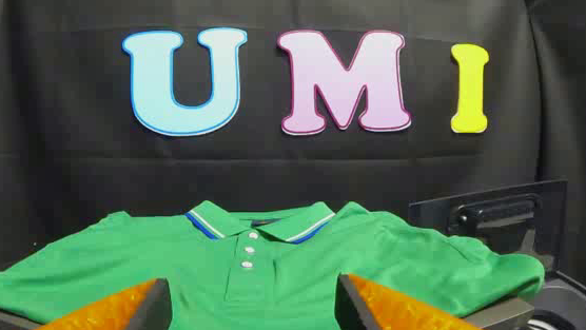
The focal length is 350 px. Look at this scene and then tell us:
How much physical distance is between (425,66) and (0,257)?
1.50 metres

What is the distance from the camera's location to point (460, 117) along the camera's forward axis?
3.091 feet

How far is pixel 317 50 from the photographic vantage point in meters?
0.87

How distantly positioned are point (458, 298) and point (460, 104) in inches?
35.57

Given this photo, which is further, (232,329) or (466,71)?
(466,71)

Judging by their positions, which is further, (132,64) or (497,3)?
(497,3)

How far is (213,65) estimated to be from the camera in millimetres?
832

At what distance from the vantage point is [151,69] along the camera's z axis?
31.69 inches

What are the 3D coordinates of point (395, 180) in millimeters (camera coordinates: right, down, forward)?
(287, 53, 933)

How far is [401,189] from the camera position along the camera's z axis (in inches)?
36.92

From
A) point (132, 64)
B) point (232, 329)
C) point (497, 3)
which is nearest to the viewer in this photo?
point (232, 329)

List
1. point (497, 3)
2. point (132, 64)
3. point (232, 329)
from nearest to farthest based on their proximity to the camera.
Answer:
point (232, 329), point (132, 64), point (497, 3)

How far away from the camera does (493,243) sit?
498mm

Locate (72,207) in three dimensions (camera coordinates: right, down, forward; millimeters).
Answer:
(-606, 148, 813)

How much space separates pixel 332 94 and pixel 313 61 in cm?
11.1

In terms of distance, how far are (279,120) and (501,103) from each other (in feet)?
2.37

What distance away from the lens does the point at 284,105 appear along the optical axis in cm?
87.5

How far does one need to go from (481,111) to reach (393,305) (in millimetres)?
1021

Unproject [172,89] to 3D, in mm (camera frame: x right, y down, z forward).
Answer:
(-306, -220, 821)

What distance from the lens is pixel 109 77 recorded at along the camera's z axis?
2.592ft

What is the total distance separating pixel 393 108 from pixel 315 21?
344mm

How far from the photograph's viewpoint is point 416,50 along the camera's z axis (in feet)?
2.97
